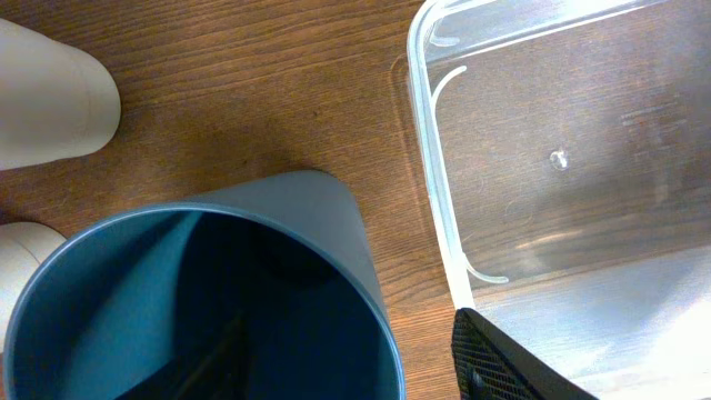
Input: Which way should I jog the tool to line it up with the container located at column 561, row 83, left or right?
[A] right
[B] left
Output: [A] right
Input: Given the gripper's current pointing direction, how far ahead of the fingertips is the container located at column 561, row 83?
[A] 86 mm
[B] 45 mm
[C] 311 mm
[D] 164 mm
Output: [D] 164 mm
Input: What vertical offset, in the gripper frame, lies between the container located at column 561, row 83 and the gripper's approach axis?
[A] up: 39 mm
[B] down: 39 mm
Output: [A] up: 39 mm
